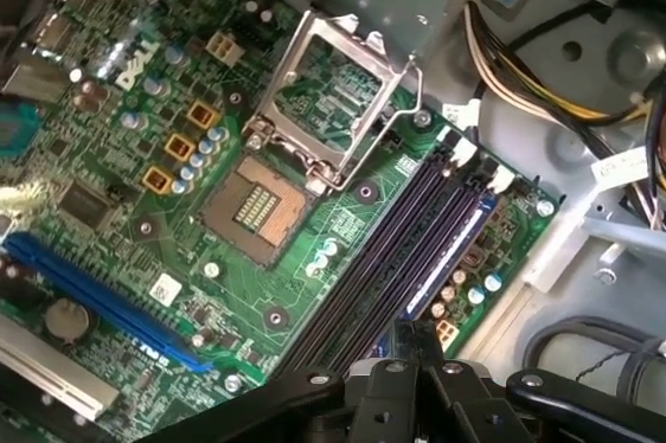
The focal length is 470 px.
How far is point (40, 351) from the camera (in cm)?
21.8
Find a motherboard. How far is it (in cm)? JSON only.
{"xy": [215, 229], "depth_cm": 22.0}
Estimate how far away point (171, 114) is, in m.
0.22
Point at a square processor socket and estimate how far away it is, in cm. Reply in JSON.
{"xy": [256, 209], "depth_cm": 22.2}
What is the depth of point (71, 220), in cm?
22.2
